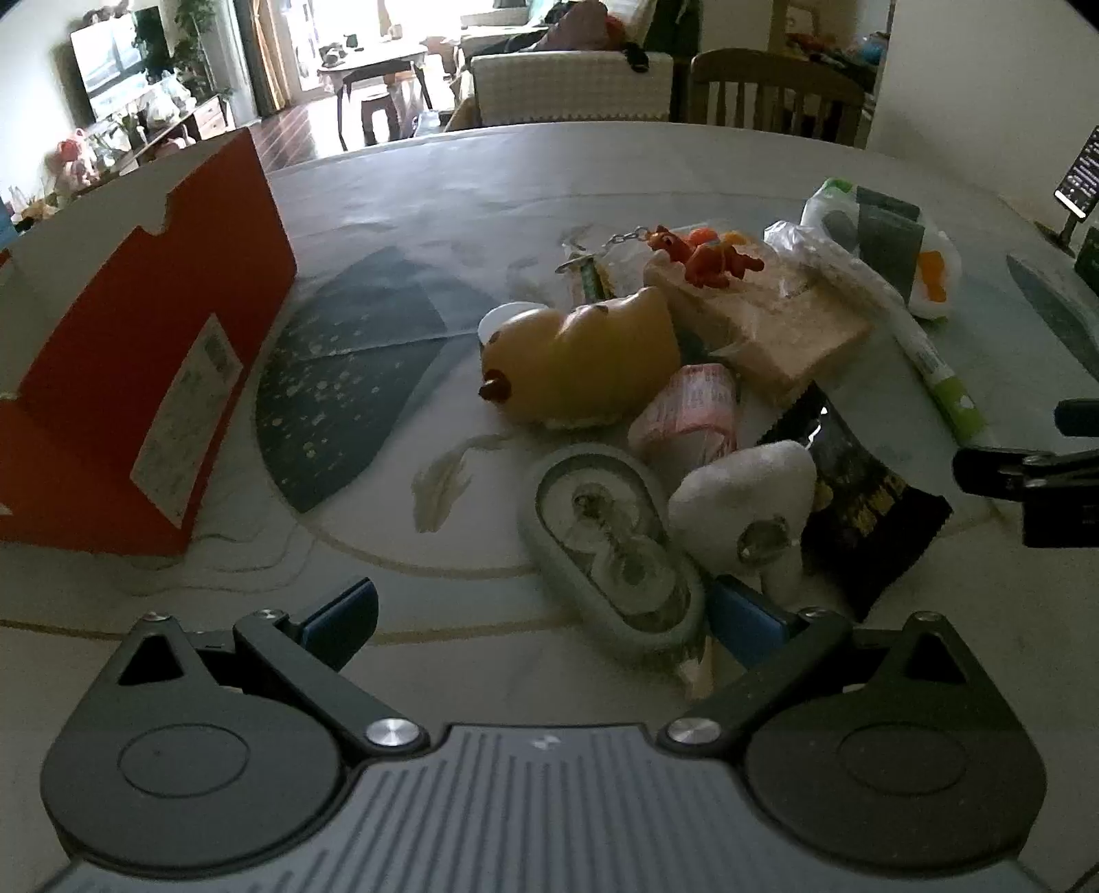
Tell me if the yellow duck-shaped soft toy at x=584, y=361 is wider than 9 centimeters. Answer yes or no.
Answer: No
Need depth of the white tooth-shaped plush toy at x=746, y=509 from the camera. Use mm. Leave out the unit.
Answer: 148
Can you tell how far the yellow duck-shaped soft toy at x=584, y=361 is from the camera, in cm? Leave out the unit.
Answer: 17.9
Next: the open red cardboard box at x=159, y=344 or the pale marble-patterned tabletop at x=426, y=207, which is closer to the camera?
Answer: open red cardboard box
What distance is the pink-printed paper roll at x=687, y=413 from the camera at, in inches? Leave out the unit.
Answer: 6.5
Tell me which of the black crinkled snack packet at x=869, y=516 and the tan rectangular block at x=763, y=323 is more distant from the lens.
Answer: tan rectangular block
